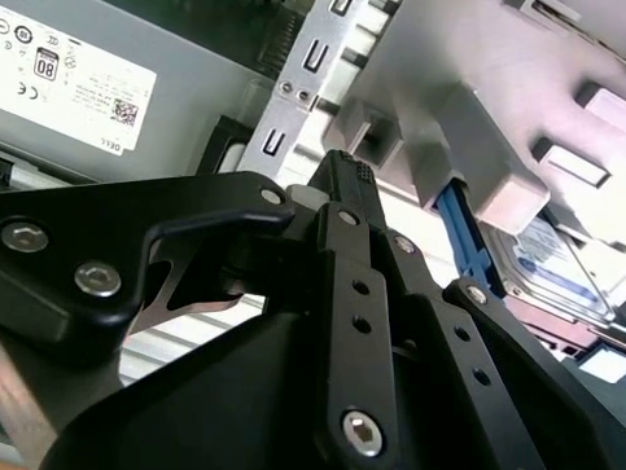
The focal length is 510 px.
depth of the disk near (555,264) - 317mm
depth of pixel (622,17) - 323mm
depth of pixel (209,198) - 103mm
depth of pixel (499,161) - 252mm
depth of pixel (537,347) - 108mm
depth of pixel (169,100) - 206mm
